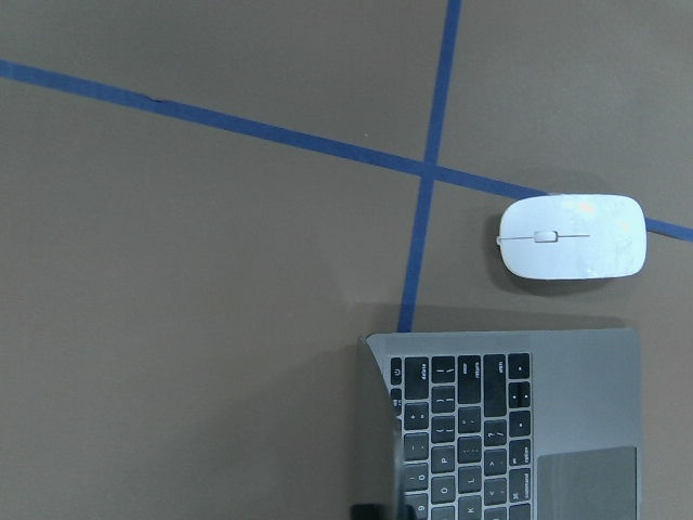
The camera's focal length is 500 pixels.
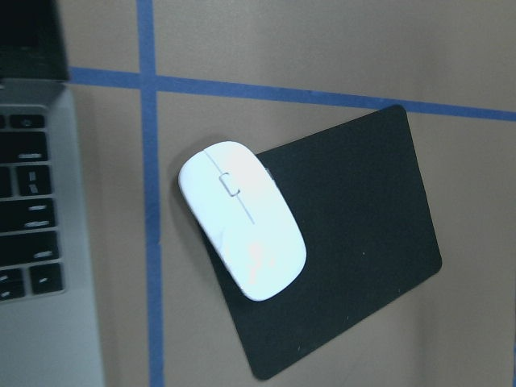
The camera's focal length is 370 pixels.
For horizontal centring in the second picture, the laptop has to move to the right.
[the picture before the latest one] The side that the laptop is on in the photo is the right.
